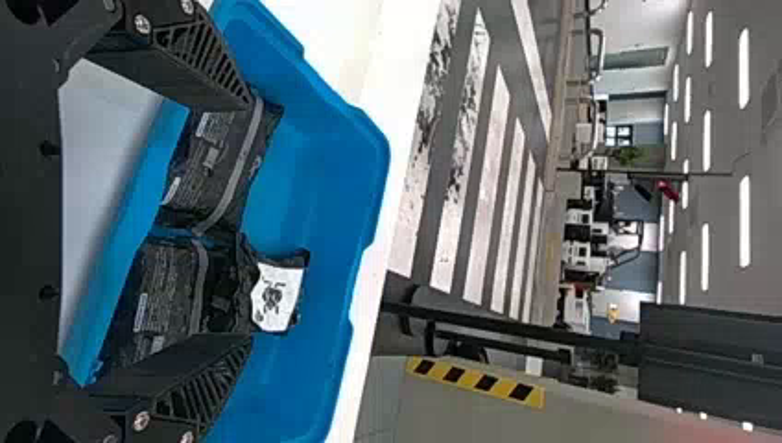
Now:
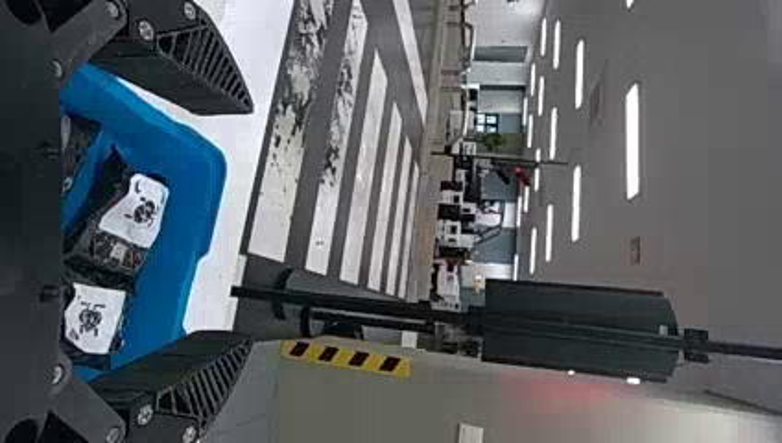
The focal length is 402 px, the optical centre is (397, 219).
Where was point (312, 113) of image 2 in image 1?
[438, 130]
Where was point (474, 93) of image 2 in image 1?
[604, 104]
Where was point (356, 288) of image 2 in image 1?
[480, 309]
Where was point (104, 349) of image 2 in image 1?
[282, 327]
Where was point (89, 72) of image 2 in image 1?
[283, 48]
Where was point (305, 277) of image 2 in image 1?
[429, 294]
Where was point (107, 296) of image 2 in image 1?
[288, 274]
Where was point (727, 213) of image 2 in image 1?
out of view
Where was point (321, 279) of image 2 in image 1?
[445, 297]
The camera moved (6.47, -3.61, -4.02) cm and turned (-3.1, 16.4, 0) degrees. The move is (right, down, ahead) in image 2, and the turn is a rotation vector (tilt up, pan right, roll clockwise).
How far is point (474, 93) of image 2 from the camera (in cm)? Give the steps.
Match in image 1: (604, 104)
Lens distortion: small
Without the rotation = (604, 104) rotated by (3.1, -16.4, 0) degrees = (476, 92)
Disparity in x = 476 - 474 = 2 px, too small to triangulate
Estimated depth ≈ 1010.6 cm
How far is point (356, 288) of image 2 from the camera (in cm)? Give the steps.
Match in image 1: (480, 309)
Lens distortion: small
Without the rotation = (480, 309) rotated by (3.1, -16.4, 0) degrees = (363, 285)
Disparity in x = 363 - 356 = 7 px, too small to triangulate
Estimated depth ≈ 389.9 cm
